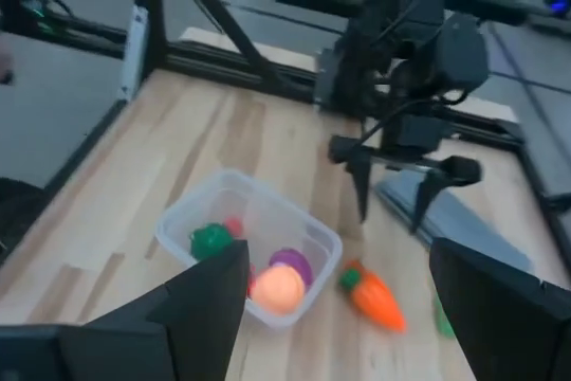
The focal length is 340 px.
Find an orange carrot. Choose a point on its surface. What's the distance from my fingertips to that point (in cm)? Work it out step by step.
Where the fingertips would meet: pixel (341, 251), depth ≈ 10.9 cm
Orange carrot: pixel (371, 295), depth ≈ 39.5 cm
Forward = object depth − fingertip depth = 39.5 − 10.9 = 28.6 cm
Right of the fingertips ≈ 6.3 cm
Down from the fingertips ≈ 9.9 cm
Distance = √(forward² + right² + down²) = √(28.6² + 6.3² + 9.9²) = 30.9 cm
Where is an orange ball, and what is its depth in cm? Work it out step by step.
Position in the image: (277, 292)
Opposite edges: (262, 307), (297, 272)
Span in pixels = √((297 − 262)² + (307 − 272)²) = 49 px
Actual span ≈ 4.8 cm
Distance = focal length × actual span ÷ span in pixels = 340 × 4.8 ÷ 49 = 33.3 cm
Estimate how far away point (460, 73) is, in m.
0.333
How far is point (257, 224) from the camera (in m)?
0.431
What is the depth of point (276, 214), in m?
0.402
